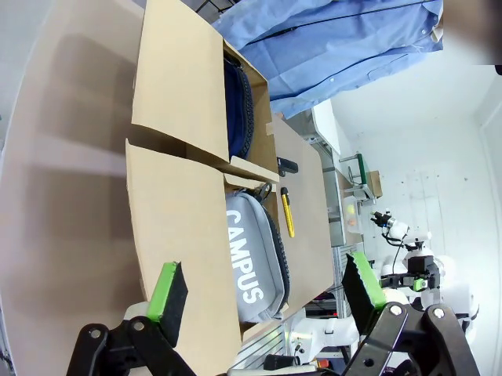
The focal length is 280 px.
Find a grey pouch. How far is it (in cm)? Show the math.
Position in the image: (251, 259)
Endpoints: (250, 194), (266, 320)
Apparent size = √((266 − 250)² + (320 − 194)²) = 127 px
Physical size ≈ 18.6 cm
Depth = focal length × physical size ÷ apparent size = 280 × 18.6 ÷ 127 = 41.0 cm
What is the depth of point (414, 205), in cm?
288.0
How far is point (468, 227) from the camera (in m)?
2.444
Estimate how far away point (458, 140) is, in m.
2.634
